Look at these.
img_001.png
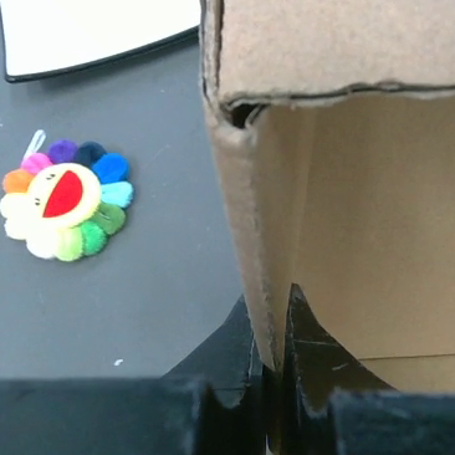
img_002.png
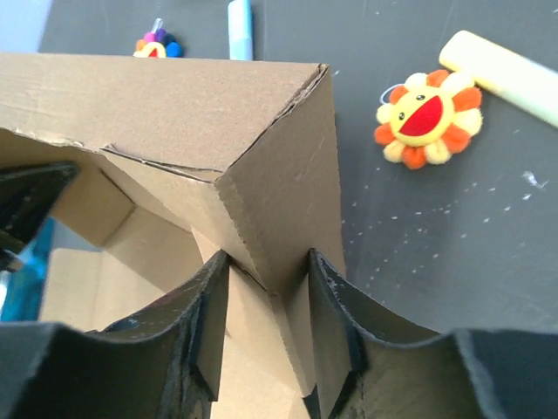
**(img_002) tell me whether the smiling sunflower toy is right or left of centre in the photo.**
Right.

